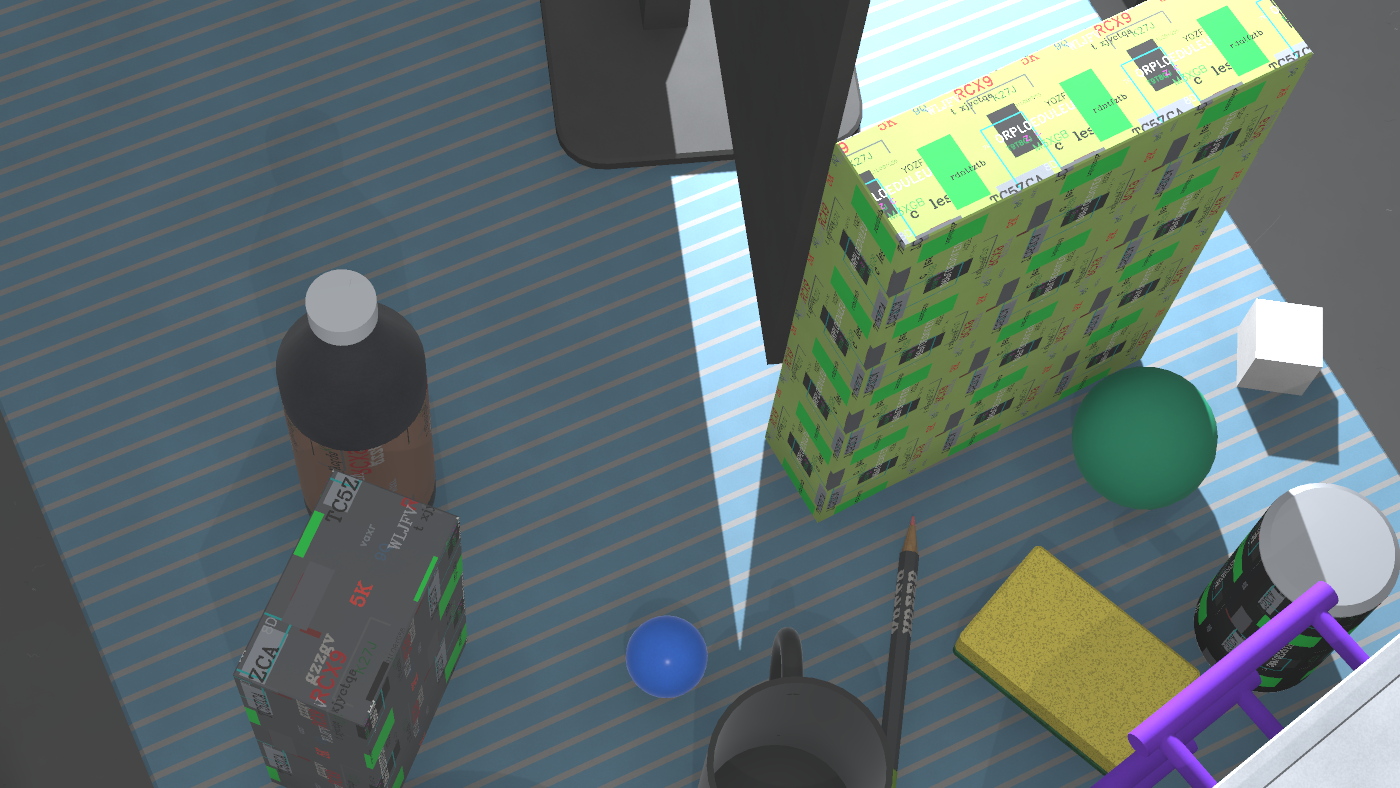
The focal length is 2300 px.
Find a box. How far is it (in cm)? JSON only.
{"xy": [1018, 237], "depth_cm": 96.3}
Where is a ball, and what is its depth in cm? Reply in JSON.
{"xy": [1144, 438], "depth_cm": 112.8}
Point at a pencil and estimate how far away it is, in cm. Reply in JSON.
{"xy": [900, 645], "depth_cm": 113.7}
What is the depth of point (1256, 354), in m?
1.190
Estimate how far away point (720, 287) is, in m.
1.224
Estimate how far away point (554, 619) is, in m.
1.140
